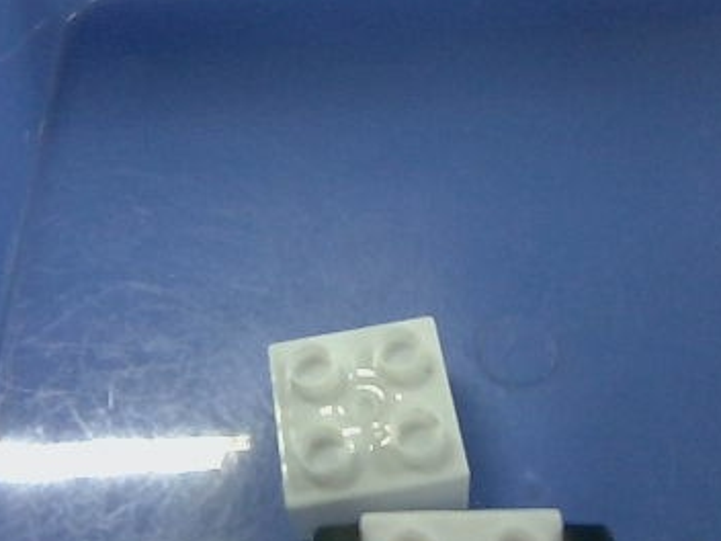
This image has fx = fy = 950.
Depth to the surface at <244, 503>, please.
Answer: Around 7.3 in.
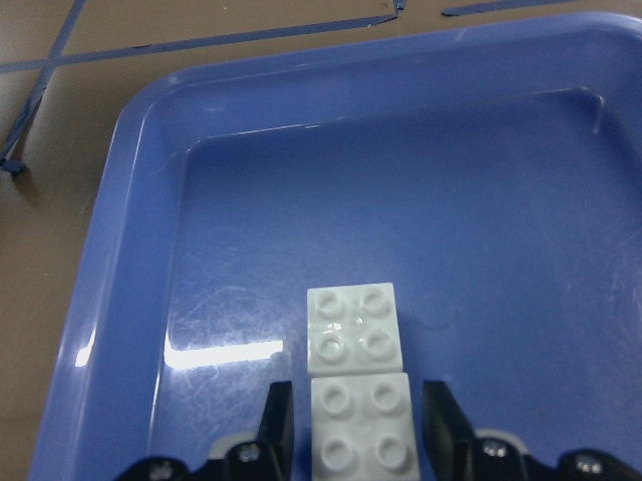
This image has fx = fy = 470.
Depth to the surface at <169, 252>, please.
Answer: Around 8.5 in.
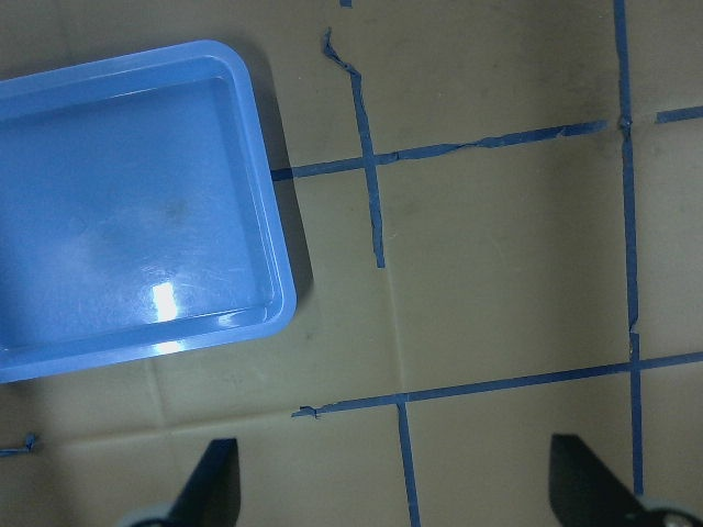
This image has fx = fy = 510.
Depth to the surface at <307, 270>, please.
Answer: Around 19.5 in.
